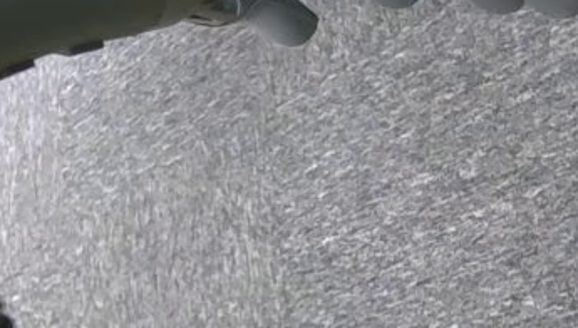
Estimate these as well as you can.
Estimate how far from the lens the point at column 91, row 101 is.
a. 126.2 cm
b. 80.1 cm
a
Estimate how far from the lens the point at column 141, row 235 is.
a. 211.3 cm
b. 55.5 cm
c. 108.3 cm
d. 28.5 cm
c
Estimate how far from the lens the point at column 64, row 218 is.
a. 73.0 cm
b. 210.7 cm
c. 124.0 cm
c
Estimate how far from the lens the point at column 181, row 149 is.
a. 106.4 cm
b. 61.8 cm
a
